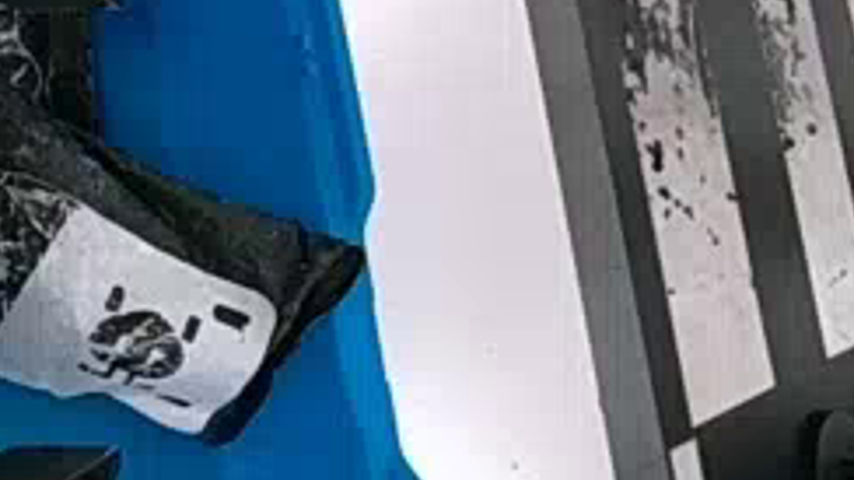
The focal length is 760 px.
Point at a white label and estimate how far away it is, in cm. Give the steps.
Pixel: (134, 327)
Edges: (27, 284), (240, 391)
Apparent size = √((240 − 27)² + (391 − 284)²) = 238 px
Real size ≈ 6.4 cm
Depth = focal length × real size / apparent size = 760 × 6.4 / 238 = 20.4 cm
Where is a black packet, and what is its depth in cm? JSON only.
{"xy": [29, 261], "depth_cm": 19.0}
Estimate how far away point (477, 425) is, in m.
0.339
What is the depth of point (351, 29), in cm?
33.1
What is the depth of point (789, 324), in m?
2.069
